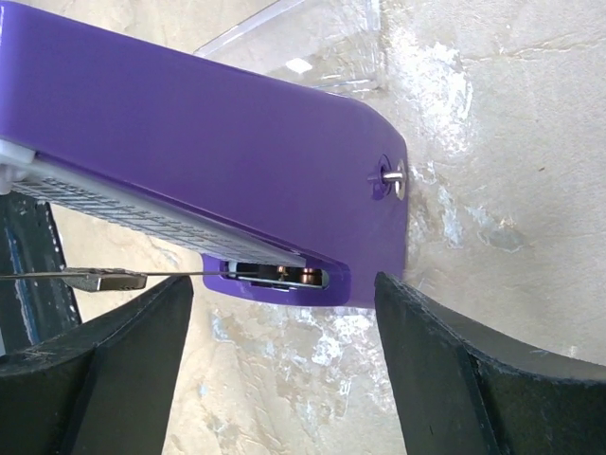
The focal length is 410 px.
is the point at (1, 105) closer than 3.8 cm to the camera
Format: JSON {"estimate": false}
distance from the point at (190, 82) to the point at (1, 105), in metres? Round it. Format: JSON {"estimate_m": 0.04}
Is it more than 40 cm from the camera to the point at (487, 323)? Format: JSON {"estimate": false}
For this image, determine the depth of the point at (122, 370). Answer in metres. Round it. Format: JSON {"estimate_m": 0.09}
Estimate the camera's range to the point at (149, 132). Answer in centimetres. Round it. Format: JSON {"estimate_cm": 10}
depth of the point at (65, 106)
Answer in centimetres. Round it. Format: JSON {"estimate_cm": 8}
